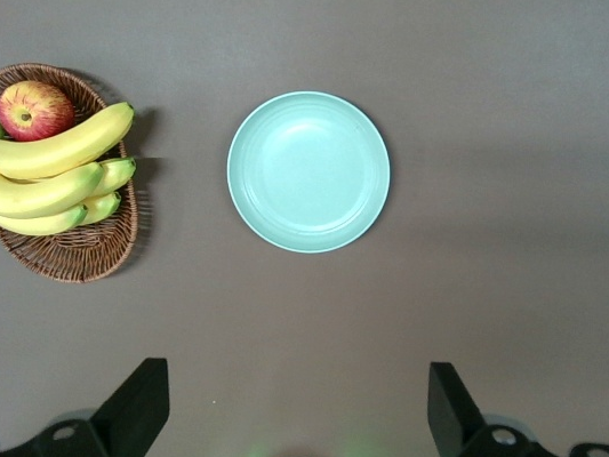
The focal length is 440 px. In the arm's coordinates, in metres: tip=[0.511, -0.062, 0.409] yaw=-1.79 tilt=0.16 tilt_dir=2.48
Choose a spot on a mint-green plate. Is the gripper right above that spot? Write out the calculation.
Mint-green plate: at (306, 162)
Spot straight below the gripper: (340, 194)
Gap right in the picture ≈ -0.043 m
Gap up in the picture ≈ 0.041 m
Picture right, in the arm's axes = (cos(yaw), sin(yaw)) = (cos(-1.79), sin(-1.79)) = (-0.217, -0.976)
Picture up, in the arm's axes = (-sin(yaw), cos(yaw)) = (0.976, -0.217)
Move = gap right × picture right + gap up × picture up = -0.043 × (-0.217, -0.976) + 0.041 × (0.976, -0.217) = (0.049, 0.033) m
New position = tip + move = (0.511, -0.062) + (0.049, 0.033) = (0.560, -0.029) m
Length of the move = √(0.049² + 0.033²) = 0.059 m
Lined up (within 0.02 m)? 0.059 ≥ 0.02, so no
